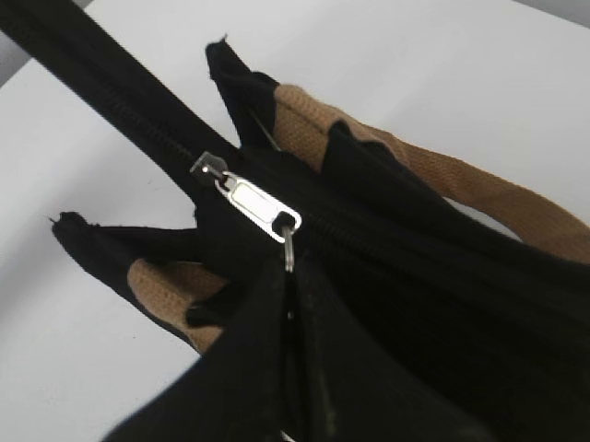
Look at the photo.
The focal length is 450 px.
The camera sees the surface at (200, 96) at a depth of 16.6 inches.
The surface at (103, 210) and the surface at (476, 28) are 13.8 inches apart.
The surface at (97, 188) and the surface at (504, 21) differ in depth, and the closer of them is the surface at (504, 21).
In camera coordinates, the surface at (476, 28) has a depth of 14.4 inches.
